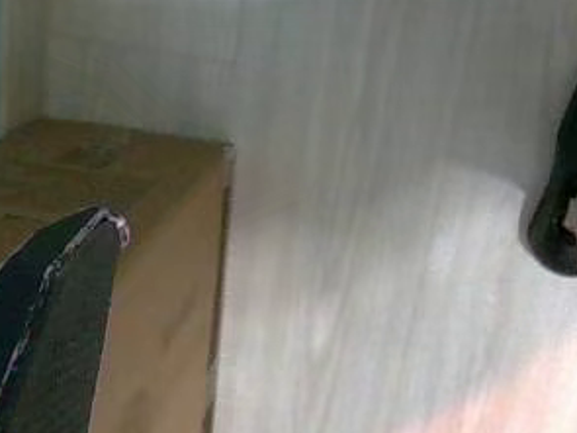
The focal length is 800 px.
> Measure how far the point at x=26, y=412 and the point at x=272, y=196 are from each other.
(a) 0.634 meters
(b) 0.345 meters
a
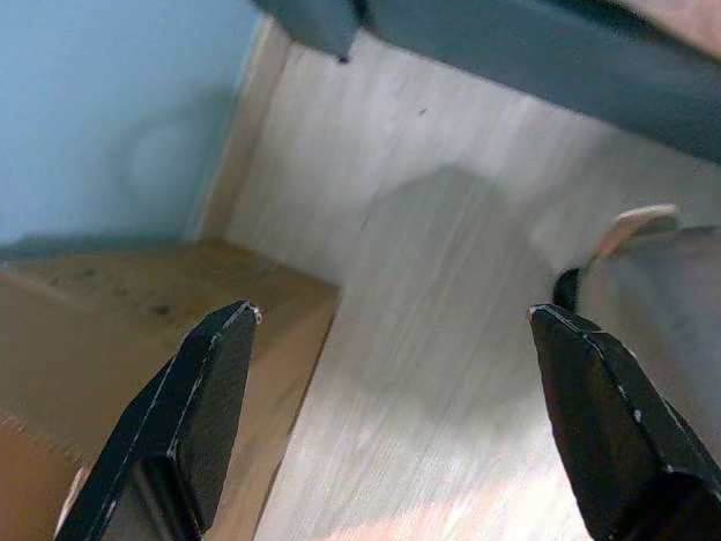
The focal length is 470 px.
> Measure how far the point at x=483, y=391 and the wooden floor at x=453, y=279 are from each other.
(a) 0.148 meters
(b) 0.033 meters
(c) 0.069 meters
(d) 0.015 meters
a
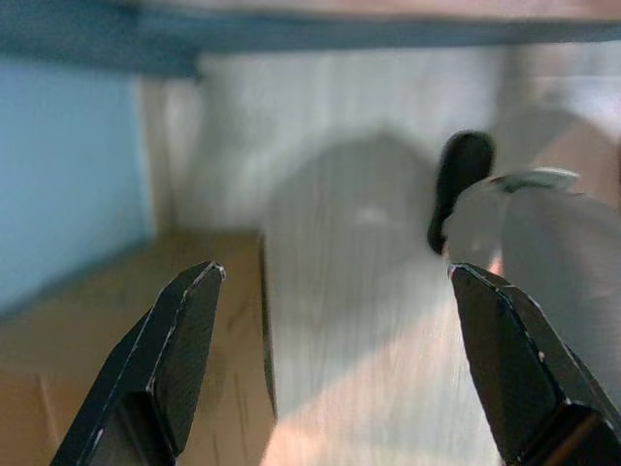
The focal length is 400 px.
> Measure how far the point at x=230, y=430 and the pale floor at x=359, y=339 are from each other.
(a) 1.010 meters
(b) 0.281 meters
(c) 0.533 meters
b
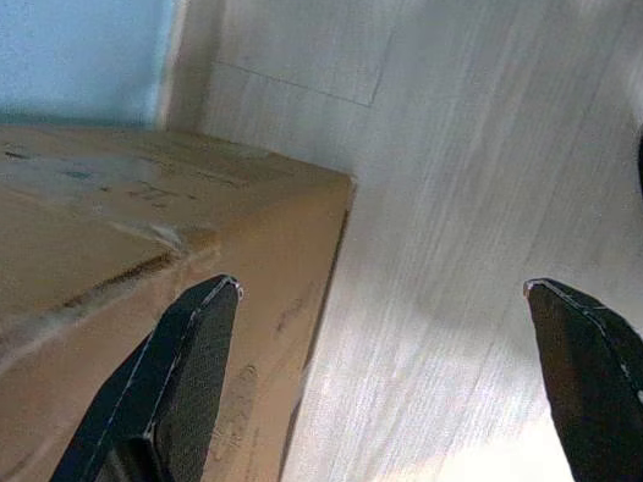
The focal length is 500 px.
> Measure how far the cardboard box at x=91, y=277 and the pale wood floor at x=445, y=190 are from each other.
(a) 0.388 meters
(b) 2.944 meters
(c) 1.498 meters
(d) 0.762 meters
a
